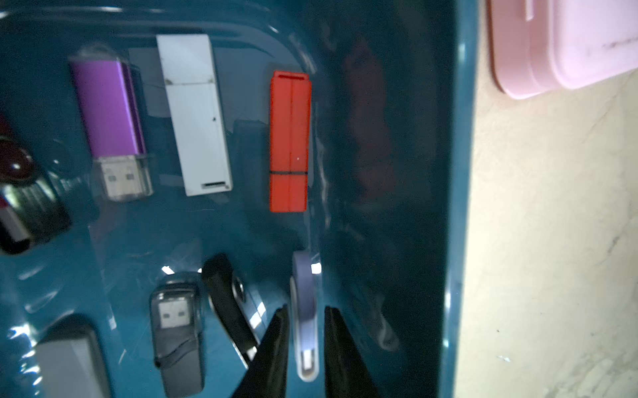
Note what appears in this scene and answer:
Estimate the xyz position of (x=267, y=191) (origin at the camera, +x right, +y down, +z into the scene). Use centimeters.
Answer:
(-2.0, -0.1, 10.1)

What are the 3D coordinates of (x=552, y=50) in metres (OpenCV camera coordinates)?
(0.101, -0.056, 0.093)

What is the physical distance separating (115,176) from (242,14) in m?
0.077

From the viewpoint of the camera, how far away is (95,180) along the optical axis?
0.284 feet

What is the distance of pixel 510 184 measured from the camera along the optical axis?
0.438 ft

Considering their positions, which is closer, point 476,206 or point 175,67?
point 175,67

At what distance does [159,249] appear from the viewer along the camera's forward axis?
0.316 ft

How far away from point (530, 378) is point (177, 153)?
283 millimetres

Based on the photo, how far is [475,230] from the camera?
134mm

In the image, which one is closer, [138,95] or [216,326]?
[138,95]

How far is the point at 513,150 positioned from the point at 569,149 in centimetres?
4.5

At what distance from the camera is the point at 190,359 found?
0.346ft

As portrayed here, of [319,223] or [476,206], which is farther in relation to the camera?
[476,206]

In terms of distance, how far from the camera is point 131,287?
96mm

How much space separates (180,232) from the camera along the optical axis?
0.097 m

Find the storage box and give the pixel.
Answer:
(452,172)

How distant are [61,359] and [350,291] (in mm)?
124

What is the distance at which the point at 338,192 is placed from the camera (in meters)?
0.106

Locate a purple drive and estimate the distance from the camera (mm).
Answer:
(110, 110), 79 mm
